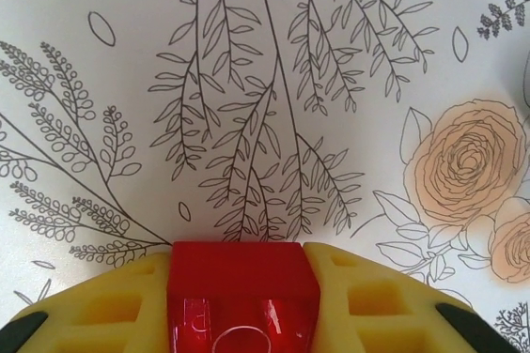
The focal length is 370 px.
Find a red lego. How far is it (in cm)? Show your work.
Location: (242, 299)
Opposite edges: (167, 299), (319, 299)
Size in pixels = 319 - 167 = 152 px
True size ≈ 2.8 cm
Depth = focal length · true size / size in pixels = 370 · 2.8 / 152 = 6.8 cm
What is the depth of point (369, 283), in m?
0.071
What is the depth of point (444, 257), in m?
0.114
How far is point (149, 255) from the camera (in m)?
0.087
